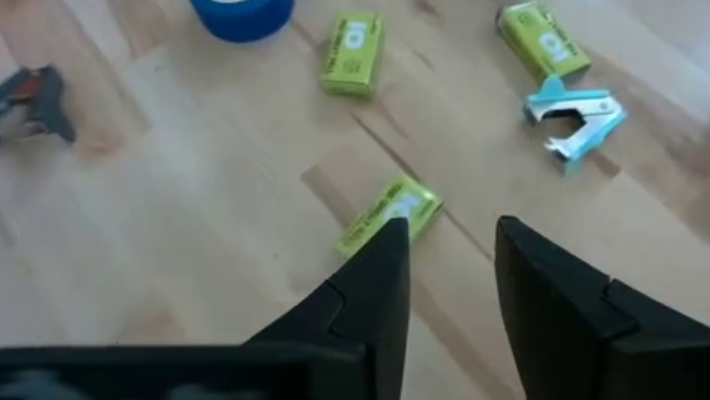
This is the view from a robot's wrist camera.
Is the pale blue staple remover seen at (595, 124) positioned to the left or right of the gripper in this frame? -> Right.
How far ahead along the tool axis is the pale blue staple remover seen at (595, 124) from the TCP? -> About 151 mm.
